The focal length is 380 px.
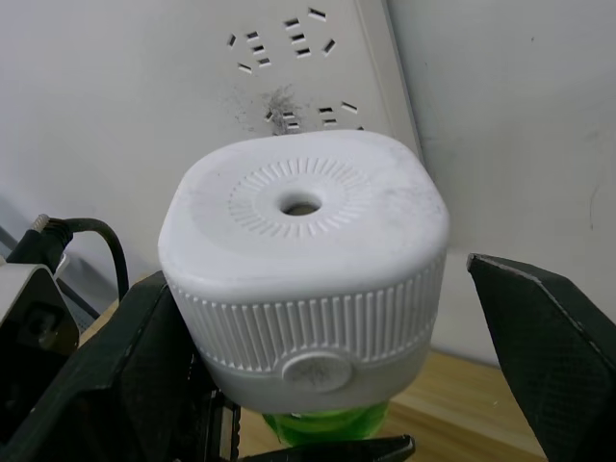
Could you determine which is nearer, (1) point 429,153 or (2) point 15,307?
(2) point 15,307

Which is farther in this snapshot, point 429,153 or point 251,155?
point 429,153

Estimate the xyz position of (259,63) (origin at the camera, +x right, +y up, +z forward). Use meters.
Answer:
(-0.024, 0.084, 0.180)

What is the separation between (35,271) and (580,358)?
14.2 cm

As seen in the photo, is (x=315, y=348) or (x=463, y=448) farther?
(x=463, y=448)

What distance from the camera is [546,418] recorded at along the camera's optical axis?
7.0 cm

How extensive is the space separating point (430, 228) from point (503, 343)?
3.8cm

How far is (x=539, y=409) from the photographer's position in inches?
2.82

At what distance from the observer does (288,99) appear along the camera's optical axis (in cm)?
18.6

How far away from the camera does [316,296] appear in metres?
0.060

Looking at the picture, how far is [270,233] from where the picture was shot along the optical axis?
2.72 inches

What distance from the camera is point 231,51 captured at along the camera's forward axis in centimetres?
18.4

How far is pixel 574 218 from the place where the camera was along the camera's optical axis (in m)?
0.195

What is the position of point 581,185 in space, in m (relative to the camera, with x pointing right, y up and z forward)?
(0.134, 0.025, 0.181)

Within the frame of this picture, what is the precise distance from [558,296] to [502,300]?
0.054 ft

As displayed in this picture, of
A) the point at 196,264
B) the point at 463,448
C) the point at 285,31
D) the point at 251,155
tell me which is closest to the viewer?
the point at 196,264

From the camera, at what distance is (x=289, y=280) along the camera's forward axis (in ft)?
0.197

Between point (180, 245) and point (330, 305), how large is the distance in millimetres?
29

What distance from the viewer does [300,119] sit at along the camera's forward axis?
19.1cm

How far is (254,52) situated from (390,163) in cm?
12.6

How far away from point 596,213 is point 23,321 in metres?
0.245

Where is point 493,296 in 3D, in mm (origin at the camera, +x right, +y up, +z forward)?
(44, -15, 89)

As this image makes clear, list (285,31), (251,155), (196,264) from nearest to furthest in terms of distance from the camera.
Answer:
(196,264), (251,155), (285,31)
